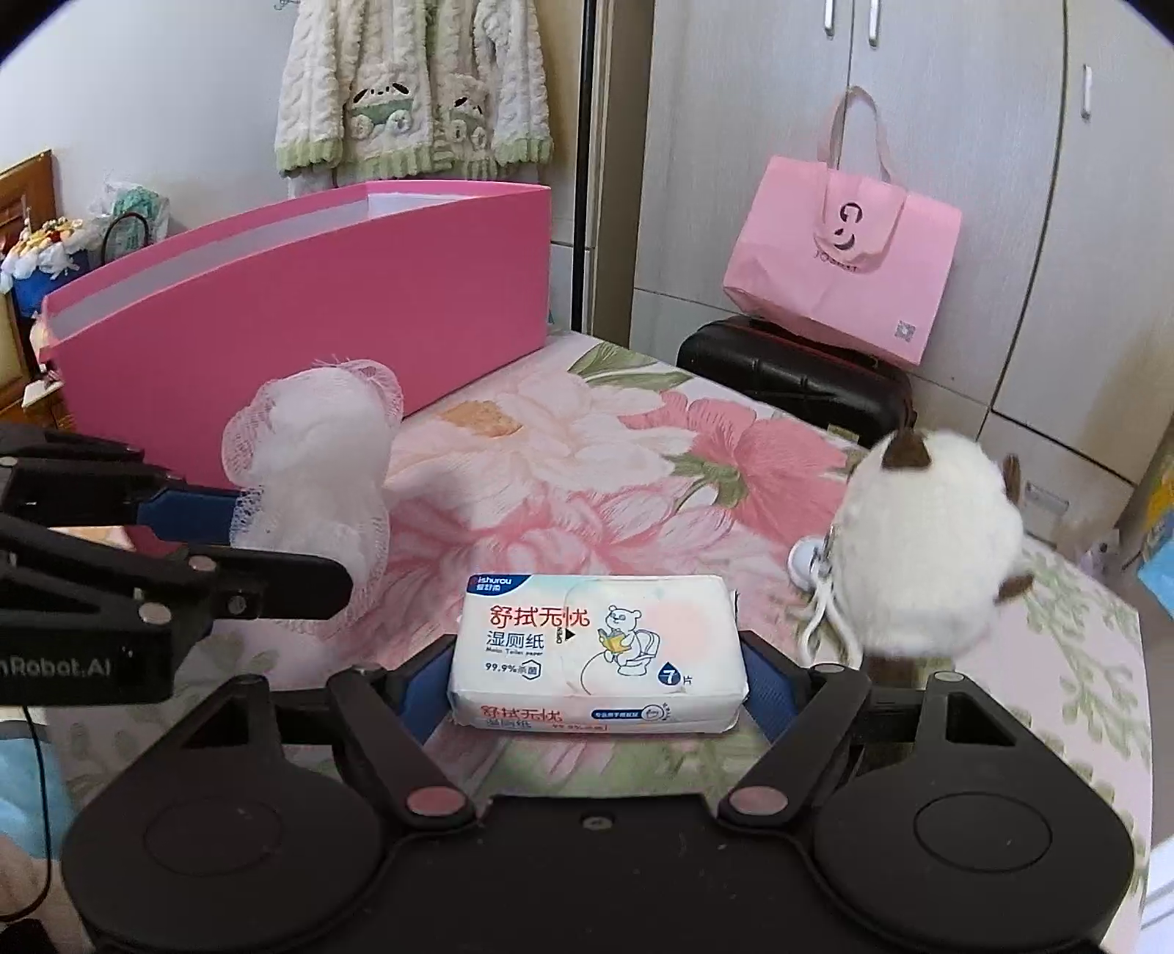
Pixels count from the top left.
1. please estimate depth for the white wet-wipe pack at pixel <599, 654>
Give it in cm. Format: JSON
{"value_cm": 12.9}
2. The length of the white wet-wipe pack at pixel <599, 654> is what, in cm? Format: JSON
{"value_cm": 7.0}
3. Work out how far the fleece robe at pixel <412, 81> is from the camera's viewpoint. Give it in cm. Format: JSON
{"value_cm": 70.0}
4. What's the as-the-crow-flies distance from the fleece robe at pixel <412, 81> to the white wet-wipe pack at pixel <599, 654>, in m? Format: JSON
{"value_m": 1.048}
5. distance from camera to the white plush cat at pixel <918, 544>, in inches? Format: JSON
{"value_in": 5.9}
